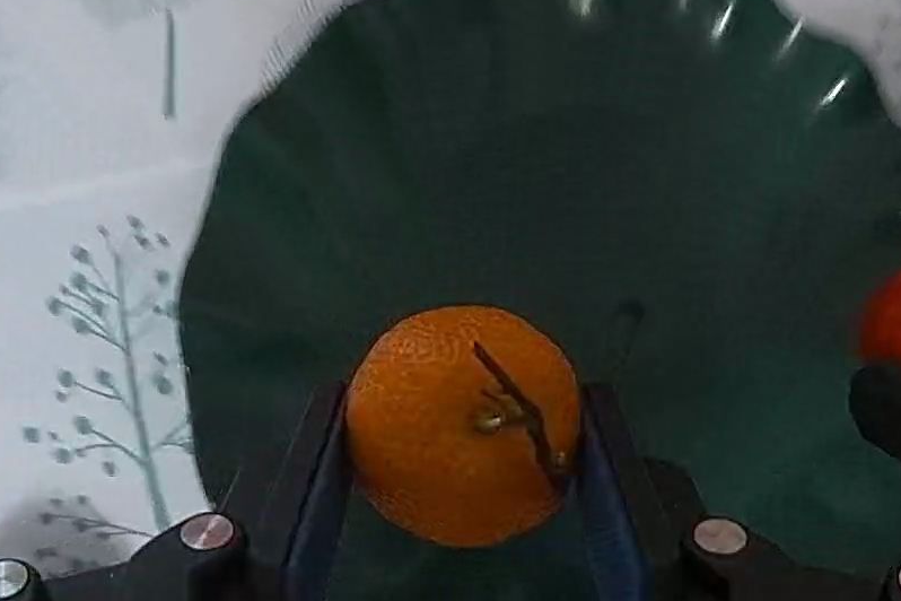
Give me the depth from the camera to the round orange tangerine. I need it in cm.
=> 9.7 centimeters
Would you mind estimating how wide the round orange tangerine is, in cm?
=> 3.7 centimeters
